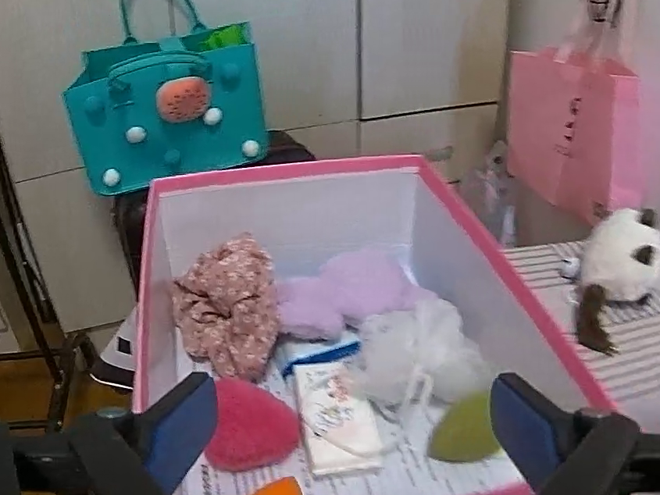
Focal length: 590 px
> Suppose the floral scrunchie is pushed on its left side, camera view. Does it slide toward the tissue pack?
Yes.
> For an arm entering from the left edge of the camera's view, which of the lilac plush or the green sponge near (464, 429) is first in line?
The lilac plush.
> Seen from the camera, does reaching the green sponge near (464, 429) from its right put the hand between the lilac plush and the green sponge near (464, 429)?
No.
> If you numbered the tissue pack and the floral scrunchie from right to left, which would get number 1: the floral scrunchie or the tissue pack?
The tissue pack.
